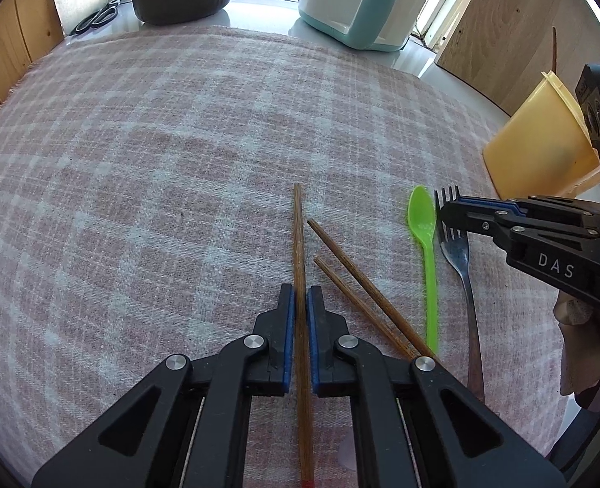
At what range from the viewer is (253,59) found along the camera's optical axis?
7.42 inches

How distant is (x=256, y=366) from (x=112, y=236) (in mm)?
112

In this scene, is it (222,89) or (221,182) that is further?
(222,89)

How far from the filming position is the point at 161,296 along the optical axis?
0.114 metres

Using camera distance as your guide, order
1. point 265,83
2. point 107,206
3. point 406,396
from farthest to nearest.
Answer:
point 265,83, point 107,206, point 406,396

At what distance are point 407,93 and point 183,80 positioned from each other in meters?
0.231

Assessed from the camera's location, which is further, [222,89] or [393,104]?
[393,104]

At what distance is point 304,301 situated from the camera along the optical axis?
124 millimetres

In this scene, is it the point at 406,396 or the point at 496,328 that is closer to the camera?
the point at 406,396

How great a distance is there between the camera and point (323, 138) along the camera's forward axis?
0.558ft

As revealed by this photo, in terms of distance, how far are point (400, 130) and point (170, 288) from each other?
0.704 ft

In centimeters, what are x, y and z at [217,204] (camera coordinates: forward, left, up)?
(13.7, 4.7, 2.3)

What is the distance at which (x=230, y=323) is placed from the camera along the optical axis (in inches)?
4.66

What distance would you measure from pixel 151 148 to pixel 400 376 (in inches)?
7.21

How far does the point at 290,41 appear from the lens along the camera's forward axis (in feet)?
0.701

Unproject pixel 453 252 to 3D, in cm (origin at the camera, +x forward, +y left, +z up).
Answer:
(16.0, -11.4, -0.8)

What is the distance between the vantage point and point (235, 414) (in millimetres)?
51

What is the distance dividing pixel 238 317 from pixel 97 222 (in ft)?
0.344

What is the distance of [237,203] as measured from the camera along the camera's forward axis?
140 millimetres

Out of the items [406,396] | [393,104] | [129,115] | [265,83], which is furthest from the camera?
[393,104]

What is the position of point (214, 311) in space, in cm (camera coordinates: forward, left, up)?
(11.8, 4.3, -3.4)

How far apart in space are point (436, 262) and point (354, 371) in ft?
0.389

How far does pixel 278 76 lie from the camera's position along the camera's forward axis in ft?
0.605
